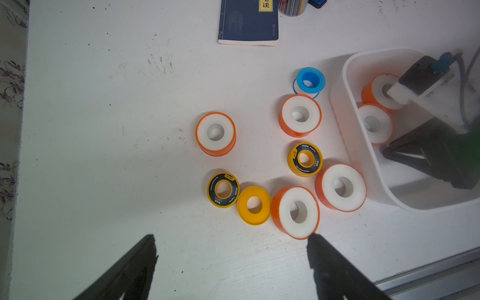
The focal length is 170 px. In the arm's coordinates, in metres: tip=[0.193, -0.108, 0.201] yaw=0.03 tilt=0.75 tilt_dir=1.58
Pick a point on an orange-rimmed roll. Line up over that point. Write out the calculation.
Orange-rimmed roll: at (215, 133)
Going straight down, the gripper lands at: (235, 214)
Offset right in the picture ≈ -0.037 m
Offset up in the picture ≈ 0.134 m
Picture right, in the arm's axes = (cos(yaw), sin(yaw)) = (cos(0.03), sin(0.03)) = (1.000, 0.030)
Picture up, in the arm's axes = (-sin(yaw), cos(yaw)) = (-0.030, 1.000)
Move = offset right · picture right + offset up · picture up = -0.037 · (1.000, 0.030) + 0.134 · (-0.030, 1.000) = (-0.041, 0.133) m
New position = tip + move = (0.193, -0.108) + (-0.041, 0.133) = (0.152, 0.025) m
Distance to move = √((-0.041)² + 0.133²) = 0.139 m
Lined up already (within 0.02 m)? 0.139 ≥ 0.02, so no
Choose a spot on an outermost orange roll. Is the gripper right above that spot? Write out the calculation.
Outermost orange roll: at (299, 224)
Going straight down, the gripper lands at: (235, 214)
Offset right in the picture ≈ 0.094 m
Offset up in the picture ≈ -0.011 m
Picture right, in the arm's axes = (cos(yaw), sin(yaw)) = (cos(0.03), sin(0.03)) = (1.000, 0.030)
Picture up, in the arm's axes = (-sin(yaw), cos(yaw)) = (-0.030, 1.000)
Move = offset right · picture right + offset up · picture up = 0.094 · (1.000, 0.030) + (-0.011) · (-0.030, 1.000) = (0.094, -0.008) m
New position = tip + move = (0.193, -0.108) + (0.094, -0.008) = (0.287, -0.116) m
Distance to move = √(0.094² + (-0.008)²) = 0.094 m
Lined up (within 0.02 m)? 0.094 ≥ 0.02, so no
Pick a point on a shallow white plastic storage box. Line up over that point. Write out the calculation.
Shallow white plastic storage box: at (399, 185)
Going straight down, the gripper lands at: (235, 214)
Offset right in the picture ≈ 0.284 m
Offset up in the picture ≈ 0.043 m
Picture right, in the arm's axes = (cos(yaw), sin(yaw)) = (cos(0.03), sin(0.03)) = (1.000, 0.030)
Picture up, in the arm's axes = (-sin(yaw), cos(yaw)) = (-0.030, 1.000)
Move = offset right · picture right + offset up · picture up = 0.284 · (1.000, 0.030) + 0.043 · (-0.030, 1.000) = (0.283, 0.052) m
New position = tip + move = (0.193, -0.108) + (0.283, 0.052) = (0.476, -0.056) m
Distance to move = √(0.283² + 0.052²) = 0.288 m
Lined up already (within 0.02 m)? 0.288 ≥ 0.02, so no
